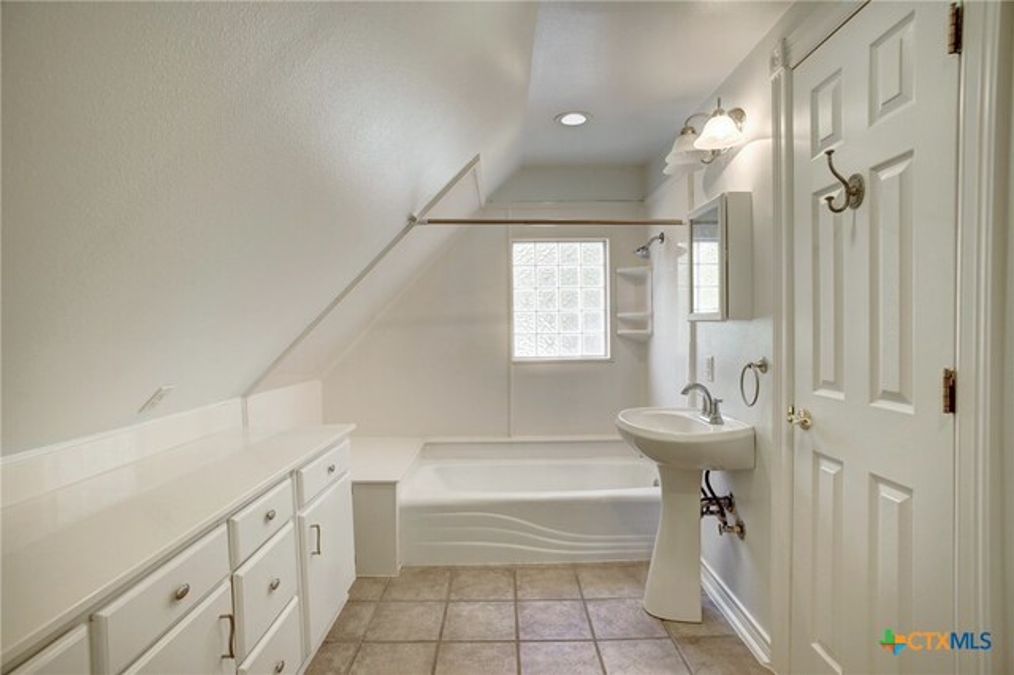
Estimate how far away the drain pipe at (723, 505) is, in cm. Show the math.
Endpoints: (701, 488), (746, 535)
Actual span ≈ 29.1 cm
Span in the image = √((746 − 701)² + (535 − 488)²) = 65 px
Focal length ≈ 450 px
Depth = focal length × actual span ÷ span in the image = 450 × 29.1 ÷ 65 = 201.5 cm
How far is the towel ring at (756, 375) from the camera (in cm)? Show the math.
Endpoints: (762, 357), (746, 406)
Actual span ≈ 21.0 cm
Span in the image = √((762 − 746)² + (406 − 357)²) = 52 px
Depth = focal length × actual span ÷ span in the image = 450 × 21.0 ÷ 52 = 181.7 cm
